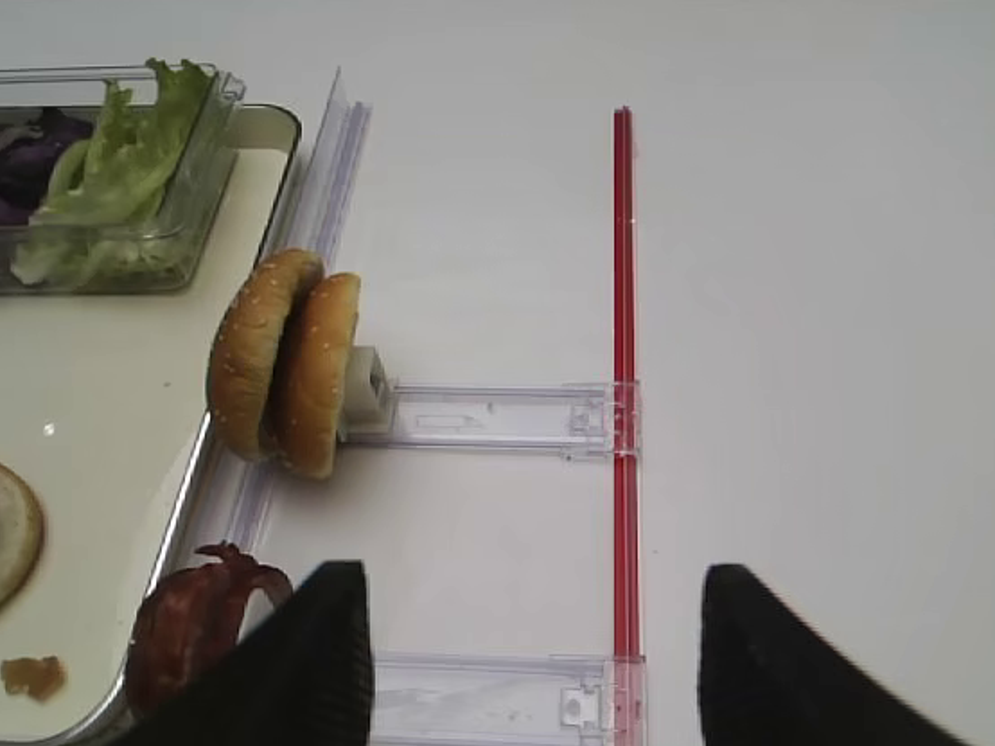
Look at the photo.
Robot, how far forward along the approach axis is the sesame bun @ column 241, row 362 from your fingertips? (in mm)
212 mm
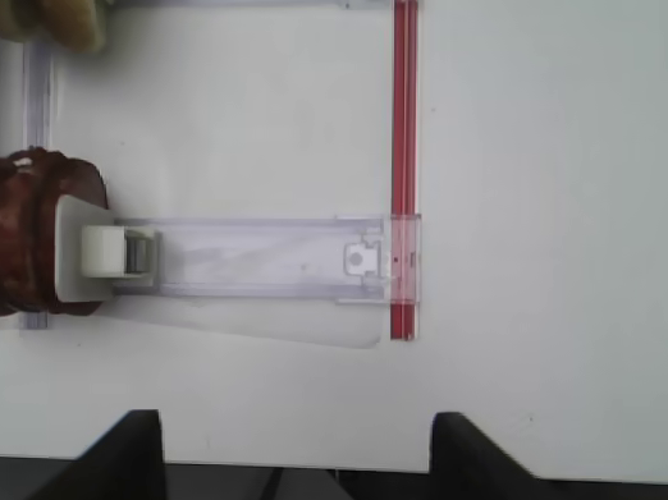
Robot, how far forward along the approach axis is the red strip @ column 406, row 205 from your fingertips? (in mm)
163 mm
